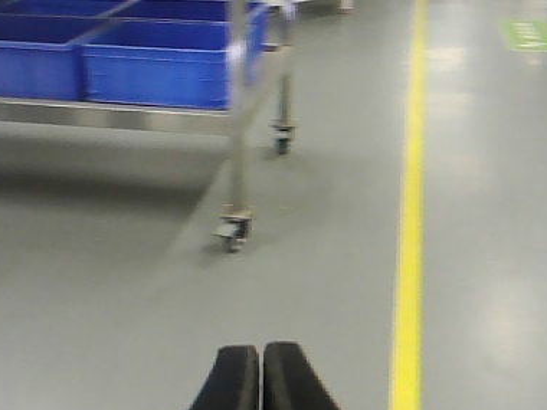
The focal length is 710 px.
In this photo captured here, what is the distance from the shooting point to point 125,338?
1491mm

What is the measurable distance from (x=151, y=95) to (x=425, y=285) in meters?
0.89

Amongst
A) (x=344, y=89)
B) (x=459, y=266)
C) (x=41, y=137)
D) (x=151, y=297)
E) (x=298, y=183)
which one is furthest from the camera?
(x=344, y=89)

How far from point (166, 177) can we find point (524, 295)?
4.061 ft

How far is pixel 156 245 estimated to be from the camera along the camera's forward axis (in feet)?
6.07

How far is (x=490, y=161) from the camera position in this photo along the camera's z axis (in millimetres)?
2521

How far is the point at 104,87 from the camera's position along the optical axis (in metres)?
1.97

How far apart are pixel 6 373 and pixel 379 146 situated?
160.0 cm

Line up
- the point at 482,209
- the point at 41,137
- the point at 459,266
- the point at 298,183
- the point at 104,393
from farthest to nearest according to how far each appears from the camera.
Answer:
the point at 41,137
the point at 298,183
the point at 482,209
the point at 459,266
the point at 104,393

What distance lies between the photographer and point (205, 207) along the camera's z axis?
2244 mm

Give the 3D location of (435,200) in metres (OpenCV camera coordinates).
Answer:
(0.509, -0.013, 2.261)

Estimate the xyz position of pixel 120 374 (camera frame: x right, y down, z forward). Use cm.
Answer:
(-30.1, 33.5, 138.9)

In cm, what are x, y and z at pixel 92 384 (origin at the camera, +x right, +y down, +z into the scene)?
(-34.8, 34.8, 136.4)

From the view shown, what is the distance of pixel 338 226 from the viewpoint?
2110 millimetres

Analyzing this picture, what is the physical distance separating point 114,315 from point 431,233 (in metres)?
0.96

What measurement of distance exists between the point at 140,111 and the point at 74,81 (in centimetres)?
22.9

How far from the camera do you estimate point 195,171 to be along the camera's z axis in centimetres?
249.1

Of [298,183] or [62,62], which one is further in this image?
[298,183]

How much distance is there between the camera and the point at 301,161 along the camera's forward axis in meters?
2.54

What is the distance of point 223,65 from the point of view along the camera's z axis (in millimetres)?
1867

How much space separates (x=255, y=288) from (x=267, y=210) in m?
0.55

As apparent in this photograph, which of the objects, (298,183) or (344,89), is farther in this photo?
(344,89)

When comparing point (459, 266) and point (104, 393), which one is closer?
point (104, 393)
